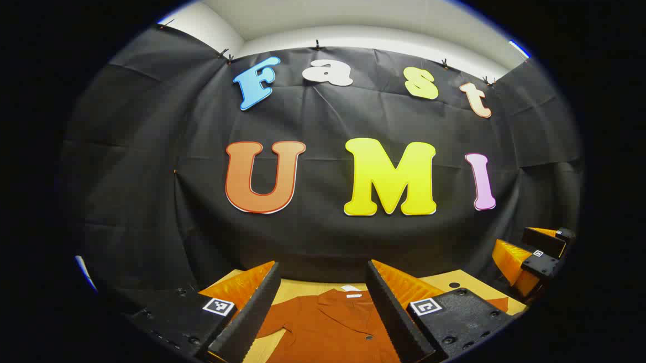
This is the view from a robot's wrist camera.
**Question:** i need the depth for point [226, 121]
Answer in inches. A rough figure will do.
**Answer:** ~27 inches

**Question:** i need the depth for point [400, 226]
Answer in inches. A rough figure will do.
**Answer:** ~23 inches

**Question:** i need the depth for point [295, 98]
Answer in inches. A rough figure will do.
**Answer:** ~27 inches

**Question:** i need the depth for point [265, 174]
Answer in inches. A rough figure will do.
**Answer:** ~26 inches

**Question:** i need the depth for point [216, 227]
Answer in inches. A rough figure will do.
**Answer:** ~25 inches

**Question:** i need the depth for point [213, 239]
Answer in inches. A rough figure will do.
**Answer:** ~25 inches

